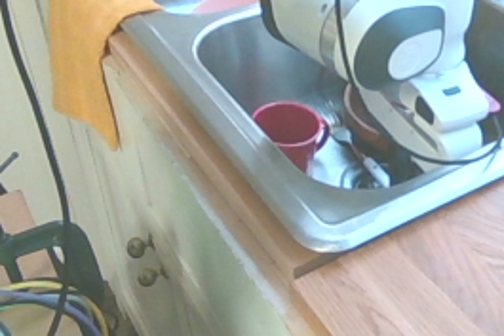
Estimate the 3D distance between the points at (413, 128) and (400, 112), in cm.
2.9
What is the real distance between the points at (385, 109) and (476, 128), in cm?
13.4
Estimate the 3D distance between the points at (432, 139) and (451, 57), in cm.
9.1
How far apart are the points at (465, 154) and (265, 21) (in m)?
0.24
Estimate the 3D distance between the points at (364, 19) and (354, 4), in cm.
2.0
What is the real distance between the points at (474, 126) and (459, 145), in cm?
2.8
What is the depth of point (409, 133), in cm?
82.9
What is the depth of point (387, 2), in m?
0.67
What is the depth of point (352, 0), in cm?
67.5
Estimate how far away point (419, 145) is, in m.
0.82
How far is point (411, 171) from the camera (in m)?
0.86
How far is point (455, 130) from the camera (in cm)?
76.3
